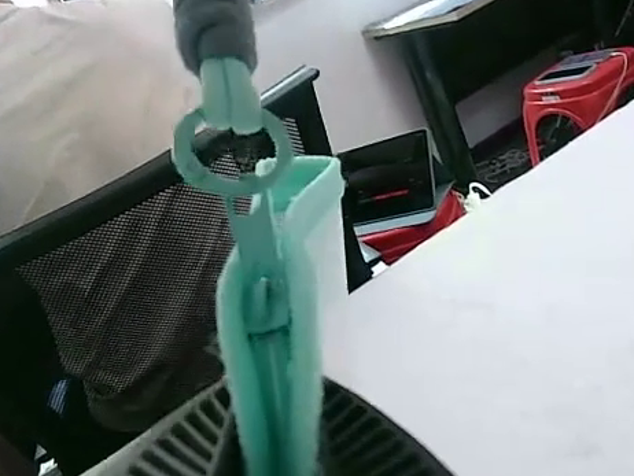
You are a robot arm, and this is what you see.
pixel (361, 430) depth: 4.4 in
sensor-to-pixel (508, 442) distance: 12.4 in
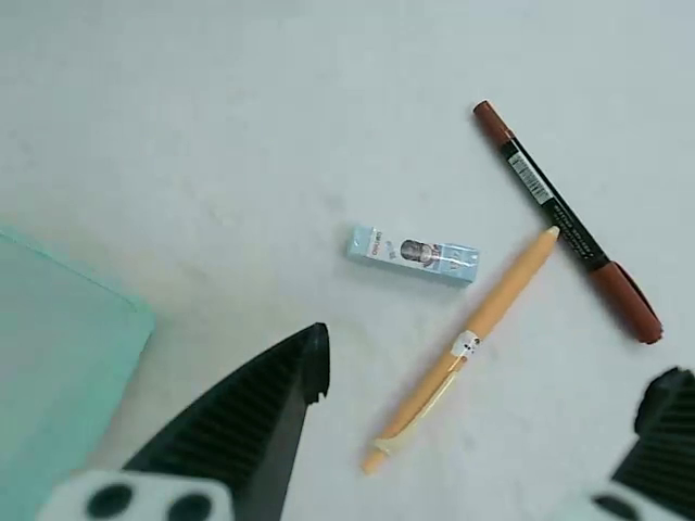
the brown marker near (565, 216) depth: 8.5 in
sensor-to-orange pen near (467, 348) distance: 8.2 in
